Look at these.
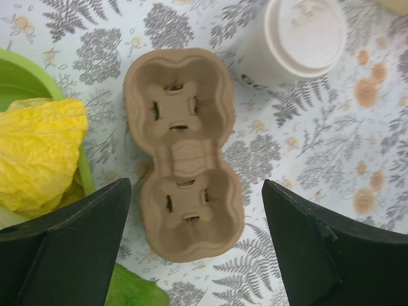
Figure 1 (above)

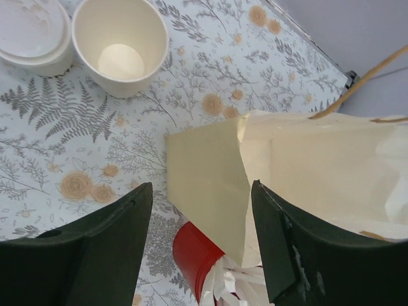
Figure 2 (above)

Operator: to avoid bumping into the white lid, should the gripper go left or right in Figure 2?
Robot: right
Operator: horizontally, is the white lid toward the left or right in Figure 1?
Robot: right
